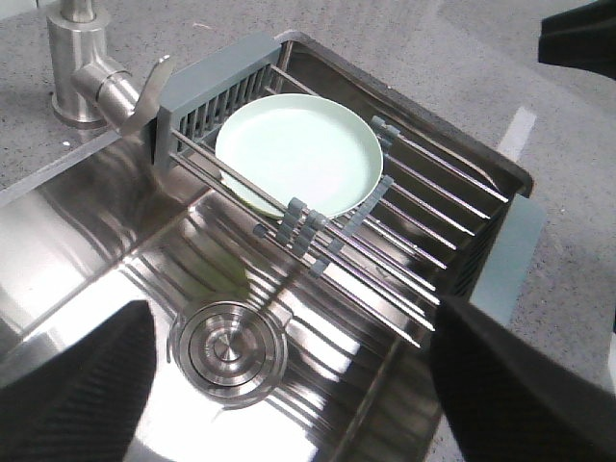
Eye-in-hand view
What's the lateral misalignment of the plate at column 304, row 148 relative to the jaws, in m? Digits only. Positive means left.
-0.019

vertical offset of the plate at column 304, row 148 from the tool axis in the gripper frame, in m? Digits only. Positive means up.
-0.065

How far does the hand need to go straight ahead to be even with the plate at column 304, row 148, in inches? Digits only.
17.3

